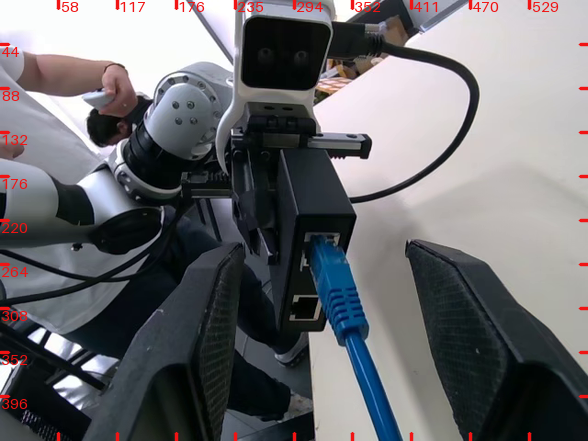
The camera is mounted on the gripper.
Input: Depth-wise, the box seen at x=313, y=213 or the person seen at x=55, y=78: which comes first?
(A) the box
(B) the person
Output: (A) the box
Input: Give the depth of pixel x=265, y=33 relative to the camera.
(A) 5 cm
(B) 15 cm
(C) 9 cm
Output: (B) 15 cm
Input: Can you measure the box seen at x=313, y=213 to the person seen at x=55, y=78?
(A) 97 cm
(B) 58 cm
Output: (A) 97 cm
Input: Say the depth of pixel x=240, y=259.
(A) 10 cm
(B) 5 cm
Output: (A) 10 cm
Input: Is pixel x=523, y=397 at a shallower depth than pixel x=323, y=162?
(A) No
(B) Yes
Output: (B) Yes
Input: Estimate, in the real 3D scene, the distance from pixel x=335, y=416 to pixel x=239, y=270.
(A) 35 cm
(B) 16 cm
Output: (B) 16 cm
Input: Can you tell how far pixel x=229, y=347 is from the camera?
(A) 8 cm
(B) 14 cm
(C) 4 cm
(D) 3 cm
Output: (A) 8 cm
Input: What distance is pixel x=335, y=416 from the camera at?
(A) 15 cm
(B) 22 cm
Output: (B) 22 cm
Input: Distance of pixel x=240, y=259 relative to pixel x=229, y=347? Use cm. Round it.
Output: 3 cm
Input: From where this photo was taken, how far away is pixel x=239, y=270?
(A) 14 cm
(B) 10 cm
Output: (B) 10 cm
